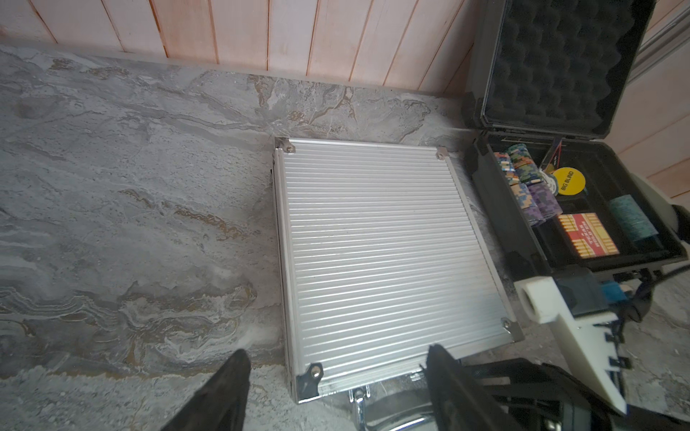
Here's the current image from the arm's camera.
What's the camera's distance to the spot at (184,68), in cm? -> 31.4 centimetres
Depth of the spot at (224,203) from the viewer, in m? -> 0.255 metres
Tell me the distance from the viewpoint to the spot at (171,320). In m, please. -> 0.201 metres
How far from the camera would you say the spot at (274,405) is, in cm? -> 19.6 centimetres
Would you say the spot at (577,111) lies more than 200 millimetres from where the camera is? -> Yes
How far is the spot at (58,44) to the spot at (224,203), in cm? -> 28.1 centimetres
